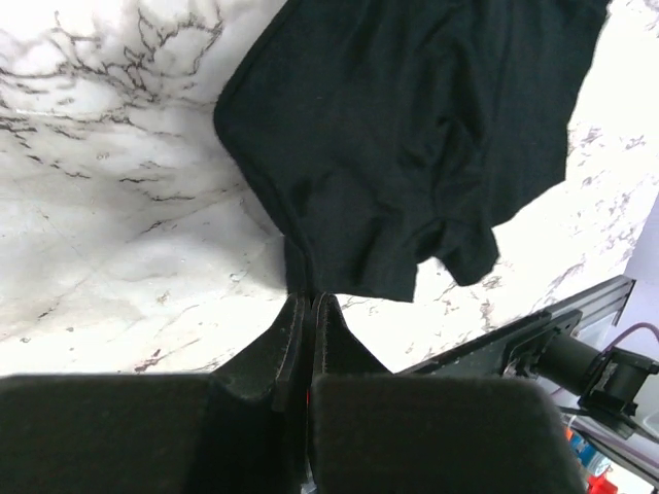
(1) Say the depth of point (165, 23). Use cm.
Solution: about 14.2 centimeters
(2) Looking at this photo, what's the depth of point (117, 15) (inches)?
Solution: about 5.3 inches
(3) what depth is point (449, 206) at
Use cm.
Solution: about 28.7 centimeters
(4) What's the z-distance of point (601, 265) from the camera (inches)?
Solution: about 22.6 inches
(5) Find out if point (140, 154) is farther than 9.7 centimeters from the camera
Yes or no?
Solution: yes
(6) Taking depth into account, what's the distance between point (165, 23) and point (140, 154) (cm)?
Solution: about 4.8 centimeters
